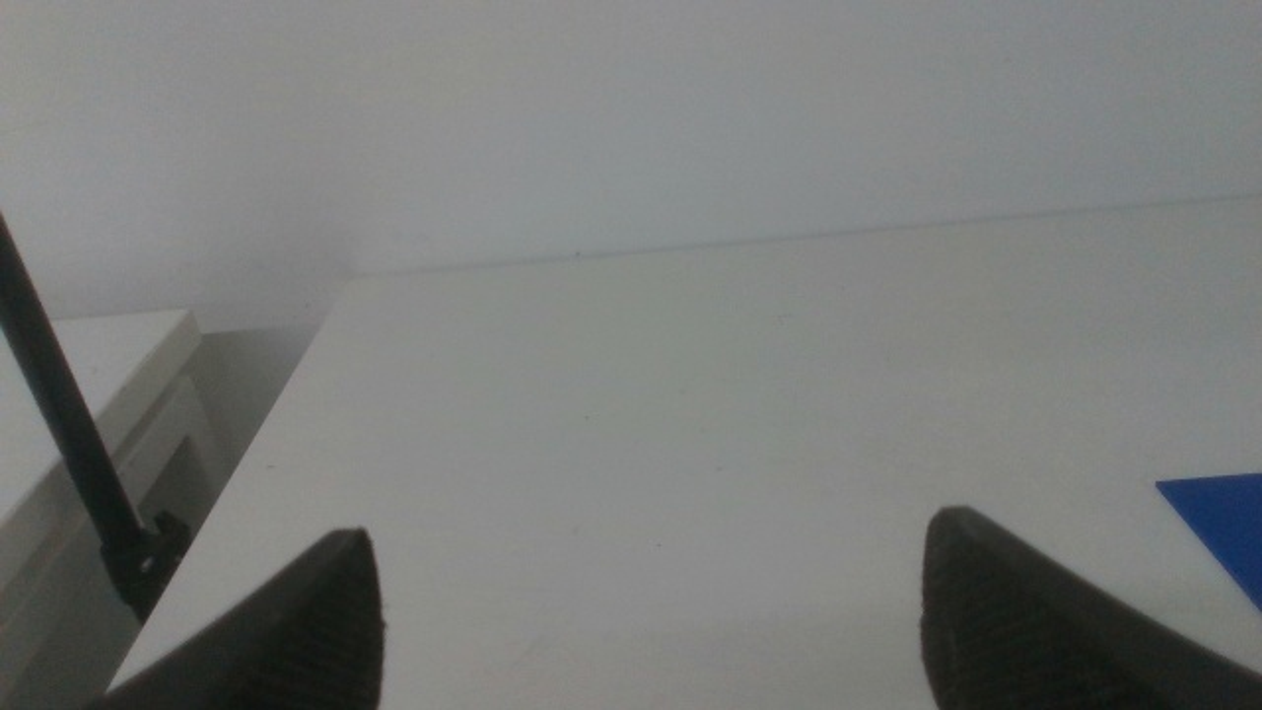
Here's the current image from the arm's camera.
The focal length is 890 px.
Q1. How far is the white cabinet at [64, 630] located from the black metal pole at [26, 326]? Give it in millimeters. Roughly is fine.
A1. 161 millimeters or so.

